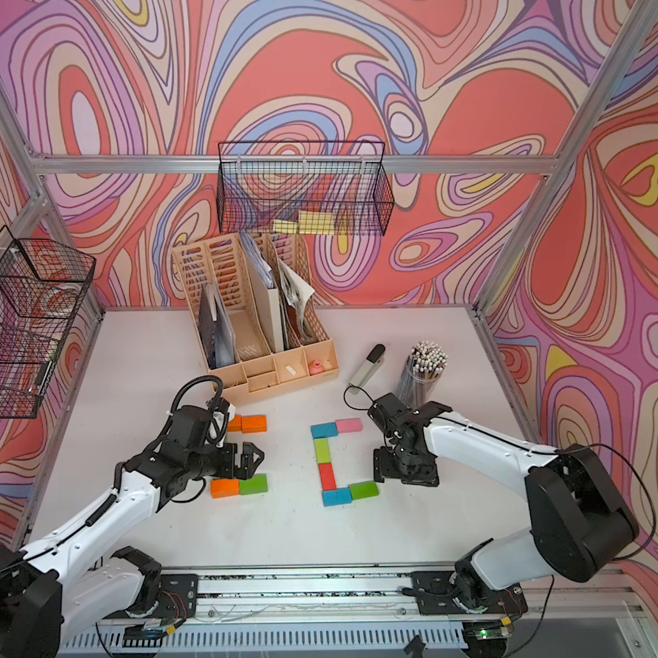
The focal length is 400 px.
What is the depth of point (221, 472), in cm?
74.6
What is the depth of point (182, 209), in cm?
102.6
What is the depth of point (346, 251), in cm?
112.9
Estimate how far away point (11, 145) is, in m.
0.853
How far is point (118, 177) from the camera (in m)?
0.954
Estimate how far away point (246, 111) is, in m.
0.855
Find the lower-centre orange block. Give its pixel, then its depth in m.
(220, 489), 0.862 m
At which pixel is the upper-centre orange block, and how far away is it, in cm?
(258, 423), 97.1 cm
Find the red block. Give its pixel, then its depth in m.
(328, 477), 0.892 m
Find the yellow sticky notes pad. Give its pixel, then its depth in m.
(299, 226), 0.867 m
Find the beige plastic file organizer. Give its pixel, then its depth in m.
(261, 333), 1.051 m
